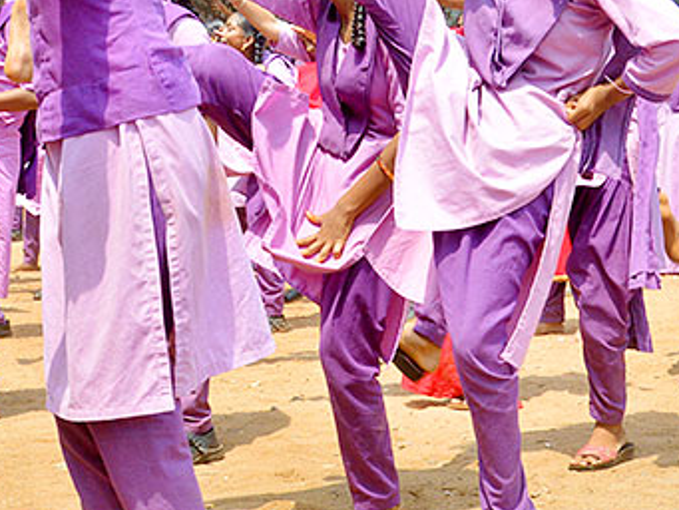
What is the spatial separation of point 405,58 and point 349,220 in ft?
2.01

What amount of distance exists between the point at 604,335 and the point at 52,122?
285cm

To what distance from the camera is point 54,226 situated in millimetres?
3828

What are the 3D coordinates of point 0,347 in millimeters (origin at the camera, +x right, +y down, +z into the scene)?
(-1813, 490, 9971)

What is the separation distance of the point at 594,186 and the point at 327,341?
119 cm

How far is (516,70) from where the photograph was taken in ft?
15.0

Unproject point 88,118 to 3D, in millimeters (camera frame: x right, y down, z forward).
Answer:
(-517, -286, 3772)

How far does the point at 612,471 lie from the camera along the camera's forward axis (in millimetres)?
6162

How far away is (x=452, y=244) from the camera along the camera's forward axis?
4.51 metres

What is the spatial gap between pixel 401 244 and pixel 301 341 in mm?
4920

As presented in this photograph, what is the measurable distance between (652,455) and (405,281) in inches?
77.6

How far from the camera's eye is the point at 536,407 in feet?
24.7

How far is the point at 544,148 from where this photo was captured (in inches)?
176

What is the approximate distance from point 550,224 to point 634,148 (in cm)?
314

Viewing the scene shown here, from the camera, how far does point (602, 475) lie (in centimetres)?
610

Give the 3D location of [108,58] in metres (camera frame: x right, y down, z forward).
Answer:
(-0.48, -0.41, 3.77)

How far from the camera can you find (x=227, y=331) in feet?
13.2

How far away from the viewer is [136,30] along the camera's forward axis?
3800 millimetres
